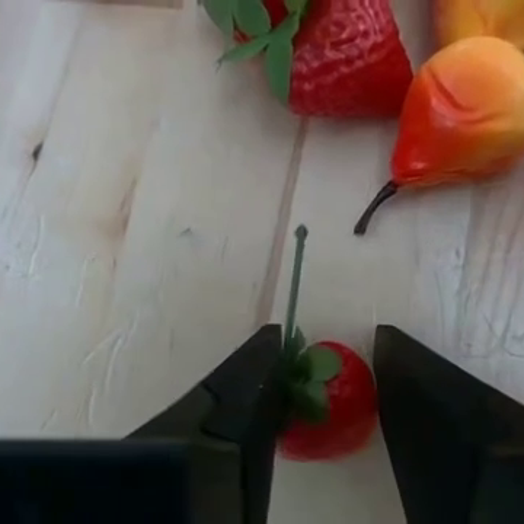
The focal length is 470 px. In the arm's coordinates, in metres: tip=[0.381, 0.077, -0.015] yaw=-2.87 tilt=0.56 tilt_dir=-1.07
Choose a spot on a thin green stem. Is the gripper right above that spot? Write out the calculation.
Thin green stem: at (294, 284)
Where the gripper would land: (331, 344)
Error right in the picture ≈ -0.009 m
Error up in the picture ≈ 0.015 m
Picture right, in the arm's axes = (cos(yaw), sin(yaw)) = (cos(-2.87), sin(-2.87)) = (-0.963, -0.268)
Picture up, in the arm's axes = (-sin(yaw), cos(yaw)) = (0.268, -0.963)
Move = error right × picture right + error up × picture up = -0.009 × (-0.963, -0.268) + 0.015 × (0.268, -0.963) = (0.013, -0.012) m
Goal = tip + move = (0.381, 0.077) + (0.013, -0.012) = (0.394, 0.065) m
Distance to move = √(0.013² + (-0.012)²) = 0.018 m
Lined up (within 0.02 m)? 0.018 < 0.02, so yes
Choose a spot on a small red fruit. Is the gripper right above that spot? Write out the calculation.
Small red fruit: at (326, 412)
Where the gripper would land: (331, 344)
Error right in the picture ≈ -0.001 m
Error up in the picture ≈ -0.014 m
Picture right, in the arm's axes = (cos(yaw), sin(yaw)) = (cos(-2.87), sin(-2.87)) = (-0.963, -0.268)
Picture up, in the arm's axes = (-sin(yaw), cos(yaw)) = (0.268, -0.963)
Move = error right × picture right + error up × picture up = -0.001 × (-0.963, -0.268) + (-0.014) × (0.268, -0.963) = (-0.003, 0.014) m
Goal = tip + move = (0.381, 0.077) + (-0.003, 0.014) = (0.378, 0.091) m
Distance to move = √((-0.003)² + 0.014²) = 0.014 m
Lined up (within 0.02 m)? 0.014 < 0.02, so yes
